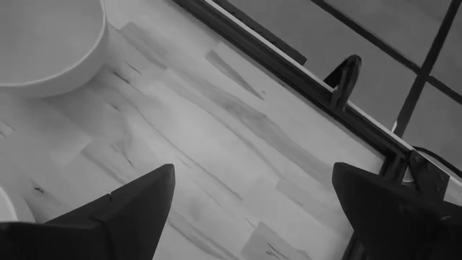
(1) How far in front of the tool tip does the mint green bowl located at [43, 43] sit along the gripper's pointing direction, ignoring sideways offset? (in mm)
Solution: Looks like 221mm.
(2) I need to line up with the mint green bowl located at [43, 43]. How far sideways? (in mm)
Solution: Roughly 253mm to the left.
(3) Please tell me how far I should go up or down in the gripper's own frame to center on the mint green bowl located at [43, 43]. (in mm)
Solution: Jog 56mm up.
